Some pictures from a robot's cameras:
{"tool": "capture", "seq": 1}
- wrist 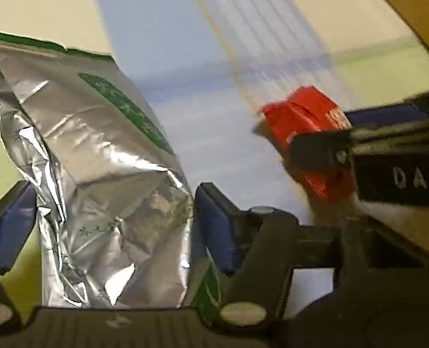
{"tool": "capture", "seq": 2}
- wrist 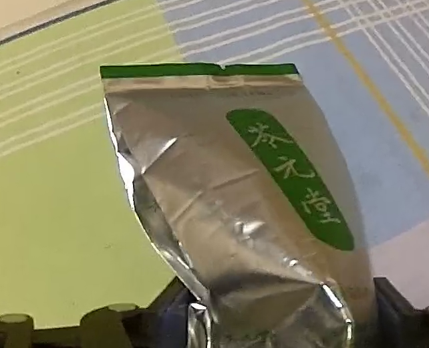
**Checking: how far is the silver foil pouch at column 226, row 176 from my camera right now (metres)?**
about 0.14 m

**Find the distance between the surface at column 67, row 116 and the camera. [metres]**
about 0.21 m

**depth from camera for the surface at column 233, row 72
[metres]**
about 0.17 m

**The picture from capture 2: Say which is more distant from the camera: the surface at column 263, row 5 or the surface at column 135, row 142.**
the surface at column 263, row 5

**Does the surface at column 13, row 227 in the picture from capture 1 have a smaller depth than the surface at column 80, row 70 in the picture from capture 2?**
yes

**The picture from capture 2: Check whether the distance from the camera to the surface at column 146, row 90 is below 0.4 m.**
yes

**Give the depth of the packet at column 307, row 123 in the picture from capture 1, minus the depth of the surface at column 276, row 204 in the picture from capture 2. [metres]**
0.08 m

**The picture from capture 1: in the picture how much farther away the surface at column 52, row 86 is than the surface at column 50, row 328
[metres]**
about 0.07 m

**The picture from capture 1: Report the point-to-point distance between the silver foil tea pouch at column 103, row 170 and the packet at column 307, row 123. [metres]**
about 0.12 m

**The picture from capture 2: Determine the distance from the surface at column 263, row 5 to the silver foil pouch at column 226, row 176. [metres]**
about 0.13 m

